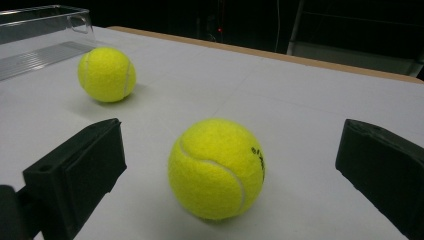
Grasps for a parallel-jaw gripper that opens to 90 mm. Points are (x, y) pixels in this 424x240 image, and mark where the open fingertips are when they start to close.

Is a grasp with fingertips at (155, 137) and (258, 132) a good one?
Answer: No

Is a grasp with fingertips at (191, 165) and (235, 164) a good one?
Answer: No

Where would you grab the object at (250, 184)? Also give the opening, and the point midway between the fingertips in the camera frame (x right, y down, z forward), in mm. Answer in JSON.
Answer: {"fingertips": [[154, 163], [279, 177]], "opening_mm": 84, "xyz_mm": [3, 34, 145]}

